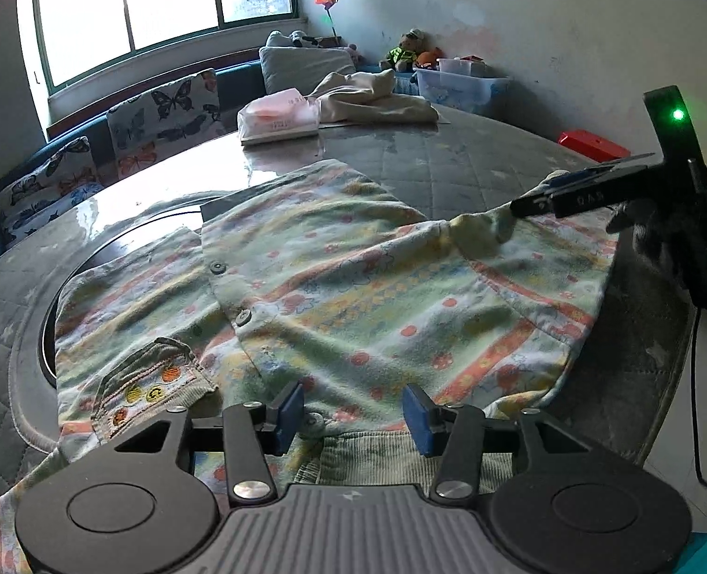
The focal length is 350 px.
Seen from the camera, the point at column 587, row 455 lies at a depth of 5.9 centimetres.
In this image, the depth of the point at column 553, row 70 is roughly 118.3 centimetres.
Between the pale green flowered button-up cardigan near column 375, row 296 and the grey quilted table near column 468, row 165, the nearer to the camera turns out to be the pale green flowered button-up cardigan.
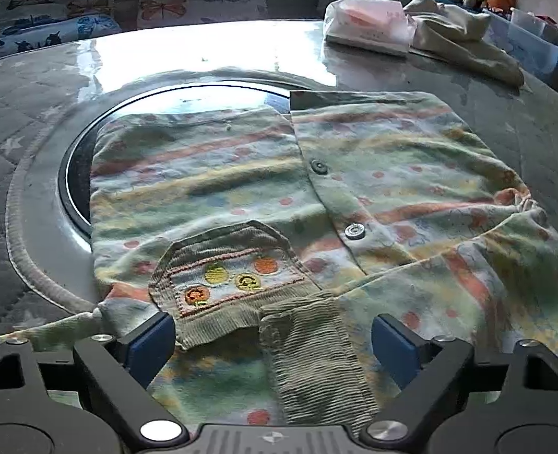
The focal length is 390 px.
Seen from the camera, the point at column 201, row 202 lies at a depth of 25.1 centimetres.
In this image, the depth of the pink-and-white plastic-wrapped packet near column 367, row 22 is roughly 47.5 centimetres.
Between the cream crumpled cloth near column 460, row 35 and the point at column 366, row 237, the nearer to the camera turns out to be the point at column 366, row 237.
